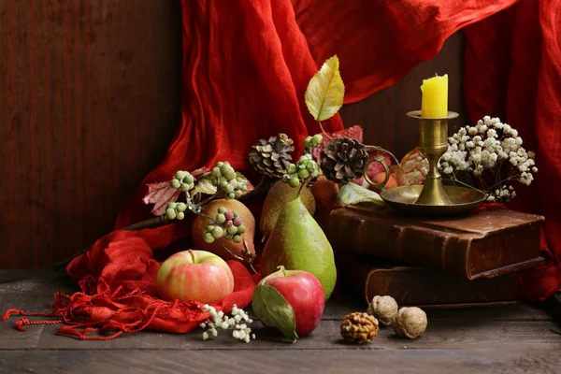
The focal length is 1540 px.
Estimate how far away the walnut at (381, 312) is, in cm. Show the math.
Endpoints: (367, 310), (398, 310)
True span ~ 3.0 cm
Span in the image = 398 - 367 = 31 px
Distance from the camera = focal length * true span / span in the image = 1540 * 3.0 / 31 = 149.0 cm
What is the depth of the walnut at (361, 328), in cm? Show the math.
Endpoints: (340, 327), (379, 327)
True span ~ 3.6 cm
Span in the image = 379 - 340 = 39 px
Distance from the camera = focal length * true span / span in the image = 1540 * 3.6 / 39 = 142.2 cm
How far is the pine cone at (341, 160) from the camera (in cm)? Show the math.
Endpoints: (319, 159), (368, 159)
True span ~ 5.0 cm
Span in the image = 368 - 319 = 49 px
Distance from the camera = focal length * true span / span in the image = 1540 * 5.0 / 49 = 157.1 cm
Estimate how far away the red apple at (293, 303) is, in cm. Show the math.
Endpoints: (260, 281), (320, 320)
True span ~ 6.7 cm
Span in the image = sqrt((320 - 260)**2 + (320 - 281)**2) = 72 px
Distance from the camera = focal length * true span / span in the image = 1540 * 6.7 / 72 = 143.3 cm
